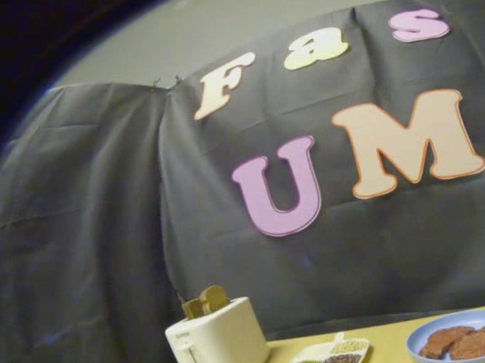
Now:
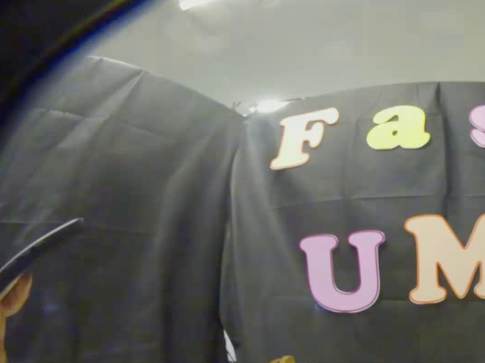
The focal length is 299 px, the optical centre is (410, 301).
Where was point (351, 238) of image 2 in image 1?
[280, 152]
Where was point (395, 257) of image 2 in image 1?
[329, 157]
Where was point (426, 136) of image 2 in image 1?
[344, 45]
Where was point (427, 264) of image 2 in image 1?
[366, 153]
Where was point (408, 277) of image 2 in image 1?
[349, 173]
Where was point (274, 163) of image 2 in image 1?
[198, 114]
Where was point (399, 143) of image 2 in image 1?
[317, 57]
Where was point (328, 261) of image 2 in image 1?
[262, 183]
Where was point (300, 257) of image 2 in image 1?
[235, 191]
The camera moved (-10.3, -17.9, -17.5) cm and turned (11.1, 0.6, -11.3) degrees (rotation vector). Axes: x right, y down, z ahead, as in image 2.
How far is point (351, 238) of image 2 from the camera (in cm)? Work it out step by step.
Same point in image 1: (280, 152)
Lens distortion: too large to triangulate
Estimated depth ≈ 99.5 cm
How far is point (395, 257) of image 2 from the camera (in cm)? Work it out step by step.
Same point in image 1: (329, 157)
Lens distortion: too large to triangulate
Estimated depth ≈ 98.0 cm
